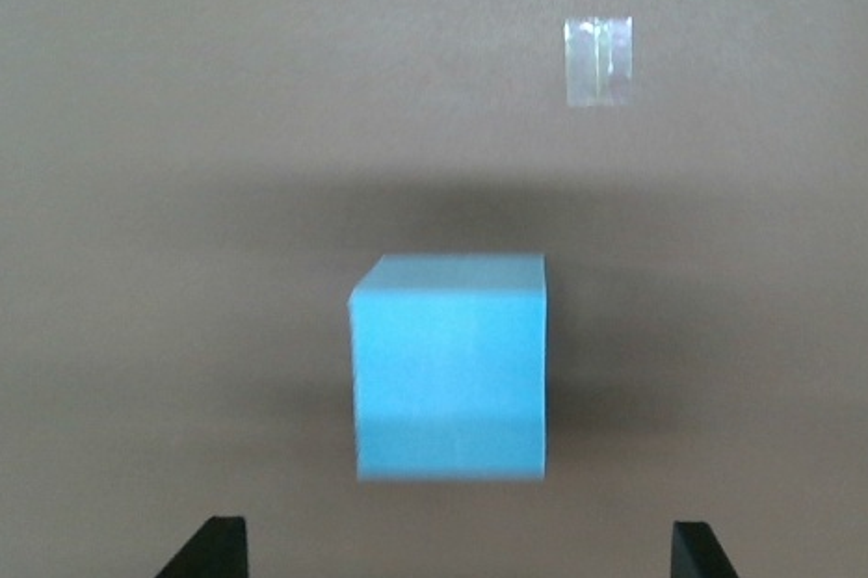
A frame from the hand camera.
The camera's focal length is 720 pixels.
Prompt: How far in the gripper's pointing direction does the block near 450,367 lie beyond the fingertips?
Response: 0.065 metres along the approach axis.

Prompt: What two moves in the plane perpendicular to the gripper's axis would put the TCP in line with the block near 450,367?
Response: Shift 0.008 metres left and 0.024 metres up.

